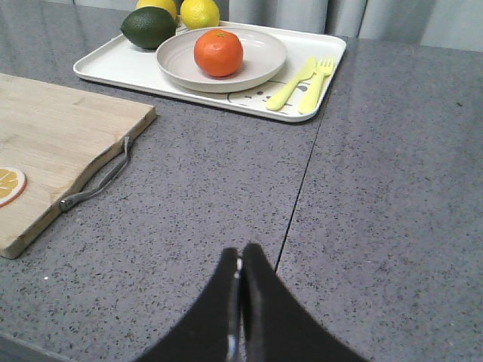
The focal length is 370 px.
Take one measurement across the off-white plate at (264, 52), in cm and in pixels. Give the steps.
True span ≈ 19.3 cm
Opposite edges: (157, 64), (286, 55)
Span in pixels = √((286 - 157)² + (64 - 55)²) = 129 px
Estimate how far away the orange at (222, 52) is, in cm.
53.2
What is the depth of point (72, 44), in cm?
66.1
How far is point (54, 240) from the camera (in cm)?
33.5
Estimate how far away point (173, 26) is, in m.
0.623
